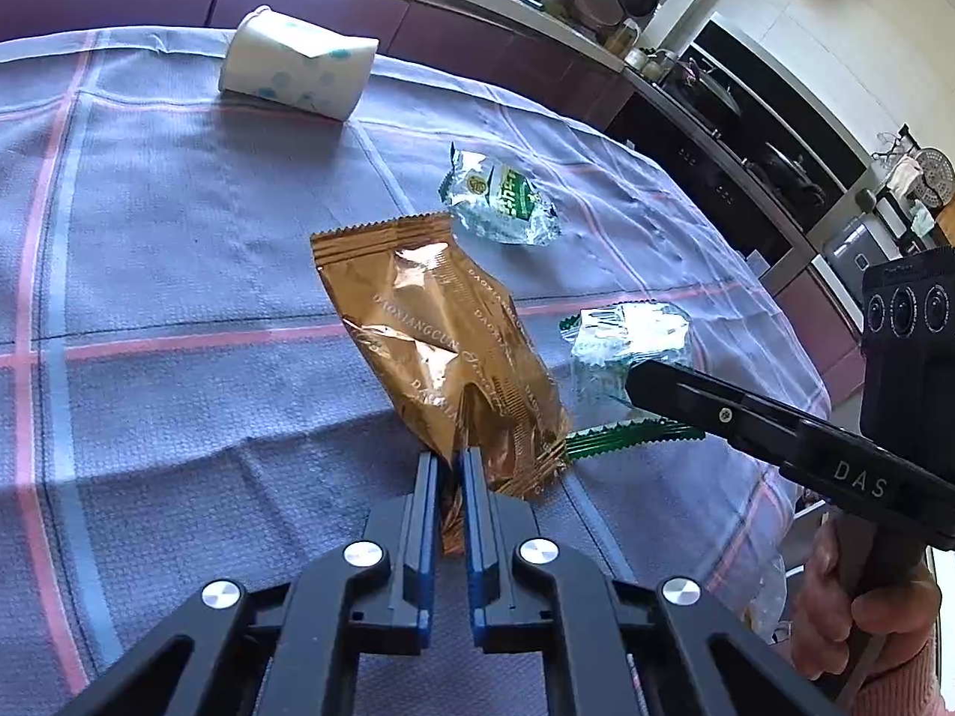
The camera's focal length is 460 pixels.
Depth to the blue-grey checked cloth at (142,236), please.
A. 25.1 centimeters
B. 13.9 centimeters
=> B. 13.9 centimeters
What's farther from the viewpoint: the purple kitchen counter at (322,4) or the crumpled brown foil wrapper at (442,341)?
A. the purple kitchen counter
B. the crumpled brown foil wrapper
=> A. the purple kitchen counter
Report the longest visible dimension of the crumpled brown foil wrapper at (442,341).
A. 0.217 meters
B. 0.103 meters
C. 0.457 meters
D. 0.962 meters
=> B. 0.103 meters
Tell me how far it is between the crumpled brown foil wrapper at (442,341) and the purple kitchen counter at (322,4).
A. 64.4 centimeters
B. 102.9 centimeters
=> A. 64.4 centimeters
